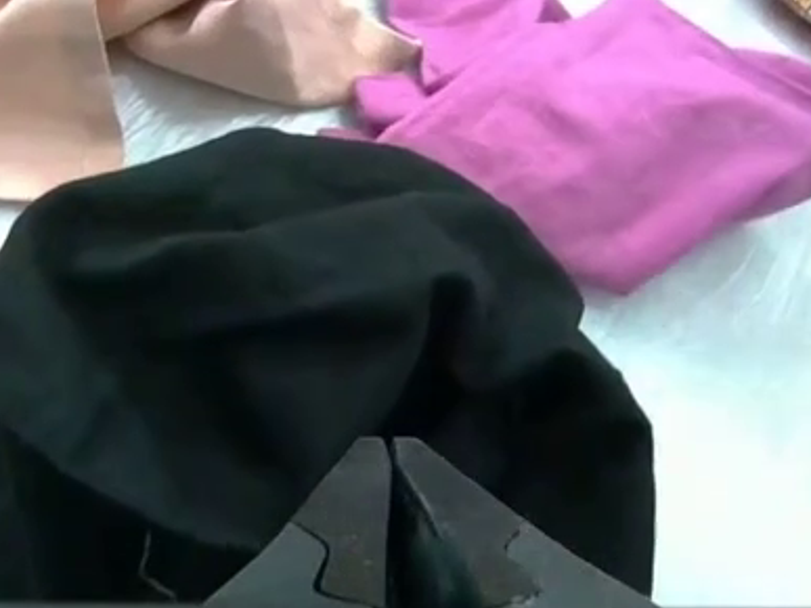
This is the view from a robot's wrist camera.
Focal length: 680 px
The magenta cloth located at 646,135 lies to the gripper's right.
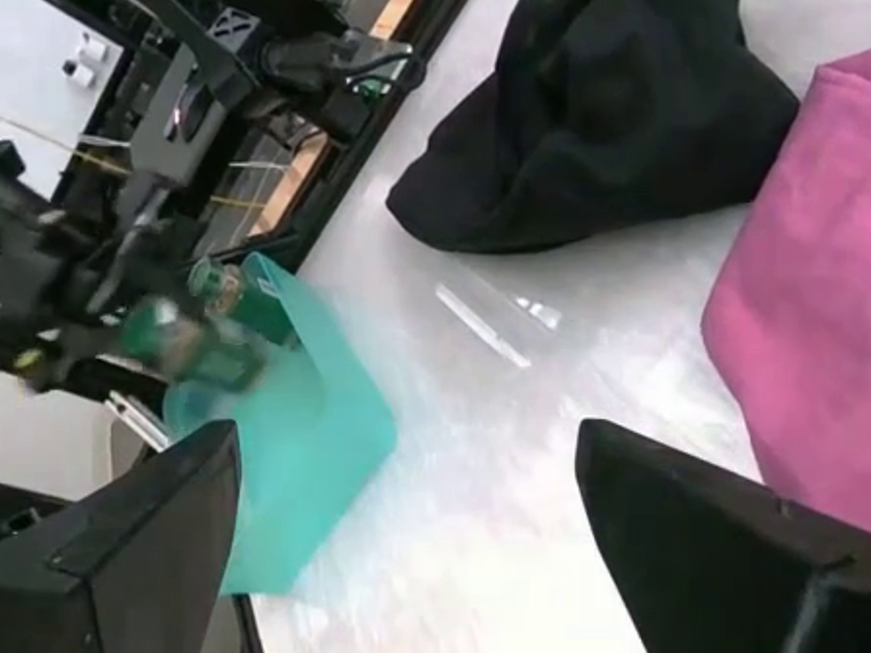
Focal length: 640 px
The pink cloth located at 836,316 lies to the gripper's right.
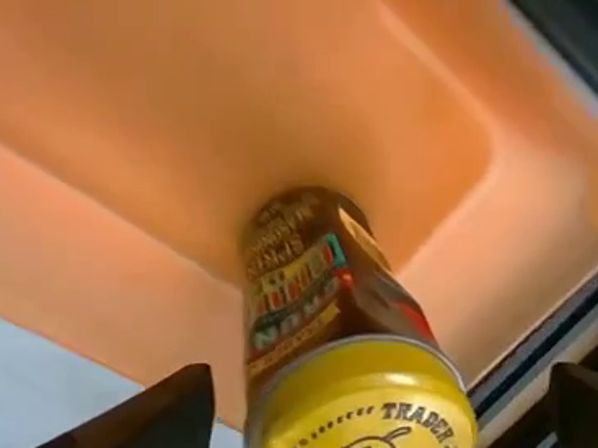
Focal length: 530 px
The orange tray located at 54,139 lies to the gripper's left.
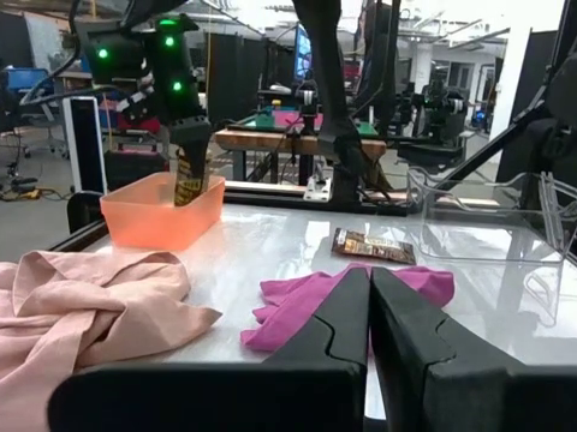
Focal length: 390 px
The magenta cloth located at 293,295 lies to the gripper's left.
